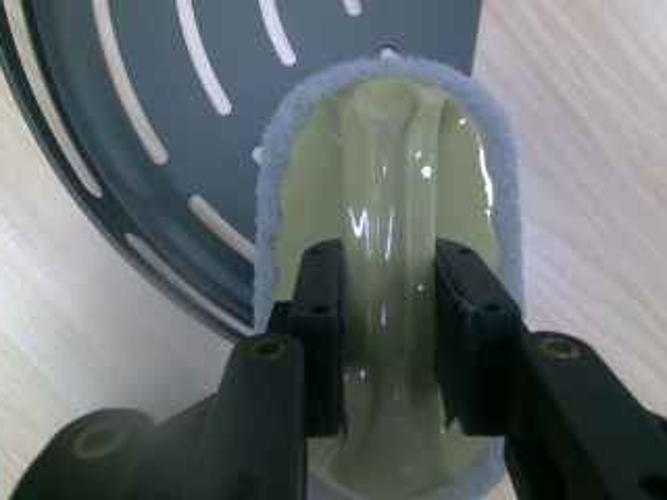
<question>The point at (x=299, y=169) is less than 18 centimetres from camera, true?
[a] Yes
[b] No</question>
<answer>[a]</answer>
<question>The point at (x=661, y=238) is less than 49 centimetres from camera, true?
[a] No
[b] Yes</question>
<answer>[b]</answer>
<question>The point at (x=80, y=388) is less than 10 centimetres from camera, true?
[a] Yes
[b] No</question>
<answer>[b]</answer>
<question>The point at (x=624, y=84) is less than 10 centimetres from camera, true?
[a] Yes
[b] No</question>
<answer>[b]</answer>
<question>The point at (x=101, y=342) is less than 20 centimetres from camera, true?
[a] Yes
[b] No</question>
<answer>[b]</answer>
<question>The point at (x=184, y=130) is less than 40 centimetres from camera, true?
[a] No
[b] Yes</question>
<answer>[b]</answer>
